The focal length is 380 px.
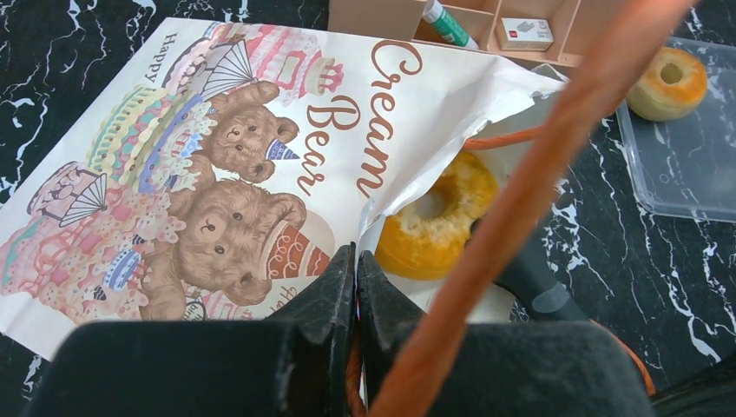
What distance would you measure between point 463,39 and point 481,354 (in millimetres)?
401

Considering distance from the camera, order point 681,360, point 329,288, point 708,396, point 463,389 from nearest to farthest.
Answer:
point 463,389 → point 329,288 → point 708,396 → point 681,360

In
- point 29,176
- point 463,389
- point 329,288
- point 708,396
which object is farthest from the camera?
point 29,176

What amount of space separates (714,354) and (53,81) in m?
0.668

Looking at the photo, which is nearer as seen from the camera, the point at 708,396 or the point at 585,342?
the point at 585,342

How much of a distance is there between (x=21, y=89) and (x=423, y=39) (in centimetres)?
37.4

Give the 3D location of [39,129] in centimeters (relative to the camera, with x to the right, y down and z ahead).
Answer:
(-27.8, -7.2, 32.0)

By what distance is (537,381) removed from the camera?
0.101 feet

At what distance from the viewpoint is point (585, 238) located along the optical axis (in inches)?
14.68

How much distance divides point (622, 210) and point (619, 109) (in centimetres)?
12.8

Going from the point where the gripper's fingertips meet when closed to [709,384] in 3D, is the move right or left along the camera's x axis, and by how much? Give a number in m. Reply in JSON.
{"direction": "right", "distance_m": 0.177}

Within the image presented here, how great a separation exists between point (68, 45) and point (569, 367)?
0.467 meters

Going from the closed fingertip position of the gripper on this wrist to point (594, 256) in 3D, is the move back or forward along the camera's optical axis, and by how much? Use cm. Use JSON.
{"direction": "forward", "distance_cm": 21.8}

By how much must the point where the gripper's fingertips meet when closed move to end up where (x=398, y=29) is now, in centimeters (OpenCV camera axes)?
(3.8, -19.3, 20.6)

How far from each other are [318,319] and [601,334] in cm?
5.7

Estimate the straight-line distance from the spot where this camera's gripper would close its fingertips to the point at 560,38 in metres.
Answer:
0.379

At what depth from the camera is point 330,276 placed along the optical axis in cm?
11.2

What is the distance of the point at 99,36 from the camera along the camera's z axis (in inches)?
14.13

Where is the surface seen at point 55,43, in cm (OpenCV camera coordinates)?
(-28.8, -16.0, 34.9)

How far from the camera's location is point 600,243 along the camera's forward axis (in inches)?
14.70

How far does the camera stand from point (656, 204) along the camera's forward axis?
1.312 ft

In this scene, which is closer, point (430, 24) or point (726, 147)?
point (430, 24)

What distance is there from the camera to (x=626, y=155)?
416mm

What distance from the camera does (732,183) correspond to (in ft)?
1.402

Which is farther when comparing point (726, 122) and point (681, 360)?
point (726, 122)

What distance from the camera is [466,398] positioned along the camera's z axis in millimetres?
30

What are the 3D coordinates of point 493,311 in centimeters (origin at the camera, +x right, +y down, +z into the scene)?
(11.5, 8.6, 32.5)
